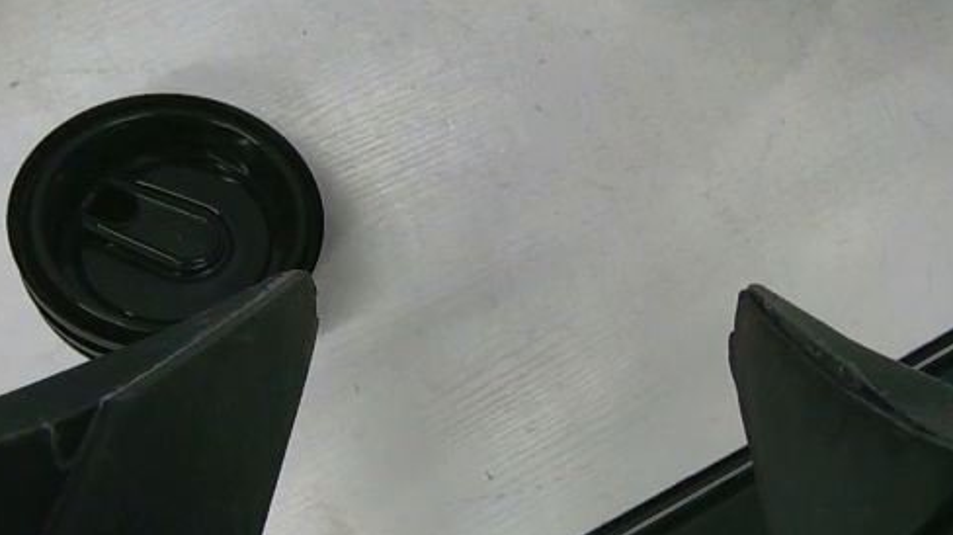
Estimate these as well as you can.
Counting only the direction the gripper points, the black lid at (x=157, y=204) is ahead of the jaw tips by 78 millimetres.
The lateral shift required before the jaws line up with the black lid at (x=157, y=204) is 125 millimetres left.
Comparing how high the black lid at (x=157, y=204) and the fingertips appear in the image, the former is higher.
